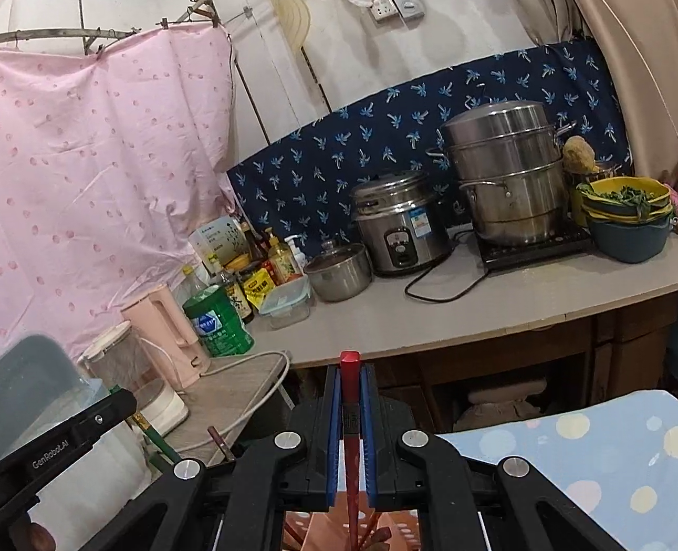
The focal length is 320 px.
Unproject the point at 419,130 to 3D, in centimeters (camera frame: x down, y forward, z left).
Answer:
(-46.6, 94.2, -25.1)

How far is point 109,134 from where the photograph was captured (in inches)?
29.38

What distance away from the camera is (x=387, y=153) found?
1011 millimetres

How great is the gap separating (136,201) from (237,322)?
49.1 cm

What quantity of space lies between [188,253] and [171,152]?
0.360 meters

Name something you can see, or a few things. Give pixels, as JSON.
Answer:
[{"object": "red chopstick", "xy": [351, 437]}, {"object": "blue cloth", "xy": [613, 495]}]

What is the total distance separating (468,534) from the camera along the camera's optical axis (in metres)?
0.040

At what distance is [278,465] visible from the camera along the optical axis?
0.065 meters

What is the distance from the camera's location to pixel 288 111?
3.763ft

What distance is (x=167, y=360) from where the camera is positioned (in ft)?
2.136

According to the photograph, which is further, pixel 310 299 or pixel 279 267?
pixel 279 267

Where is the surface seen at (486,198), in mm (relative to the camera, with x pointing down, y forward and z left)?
(-176, 658, -325)

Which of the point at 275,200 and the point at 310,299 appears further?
the point at 275,200

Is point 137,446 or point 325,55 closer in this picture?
point 137,446

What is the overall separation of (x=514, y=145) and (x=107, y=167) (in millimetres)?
1048

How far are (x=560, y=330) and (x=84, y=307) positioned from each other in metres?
1.098

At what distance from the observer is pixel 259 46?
1051mm

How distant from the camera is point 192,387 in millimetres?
682
